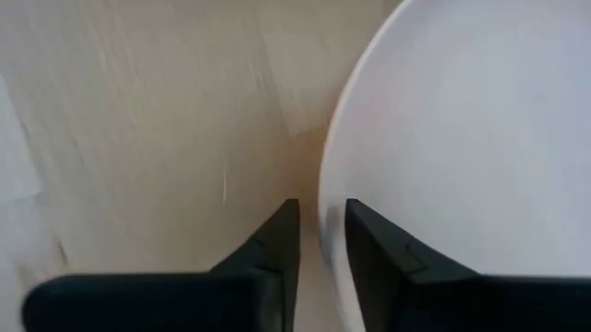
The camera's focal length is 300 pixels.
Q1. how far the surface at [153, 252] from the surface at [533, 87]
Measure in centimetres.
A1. Estimated: 15.6 centimetres.

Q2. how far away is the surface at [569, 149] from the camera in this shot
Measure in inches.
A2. Depth: 4.5 inches.

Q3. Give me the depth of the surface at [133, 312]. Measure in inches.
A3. 1.4 inches from the camera.

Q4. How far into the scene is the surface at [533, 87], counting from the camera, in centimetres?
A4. Roughly 11.1 centimetres.

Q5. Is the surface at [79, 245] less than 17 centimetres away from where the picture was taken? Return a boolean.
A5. true

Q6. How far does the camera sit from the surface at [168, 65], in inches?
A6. Estimated at 4.2 inches.

